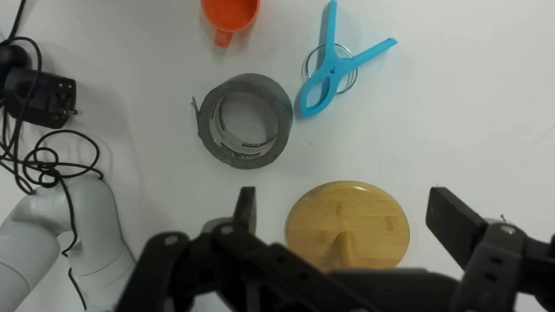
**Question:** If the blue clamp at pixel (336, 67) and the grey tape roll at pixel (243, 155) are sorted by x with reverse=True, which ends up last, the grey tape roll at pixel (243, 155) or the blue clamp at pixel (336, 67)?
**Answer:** The grey tape roll

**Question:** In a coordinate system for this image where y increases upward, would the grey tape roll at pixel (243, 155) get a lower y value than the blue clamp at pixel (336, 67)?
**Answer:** Yes

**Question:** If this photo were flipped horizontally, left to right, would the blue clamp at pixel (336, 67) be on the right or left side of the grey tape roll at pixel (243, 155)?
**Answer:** Left

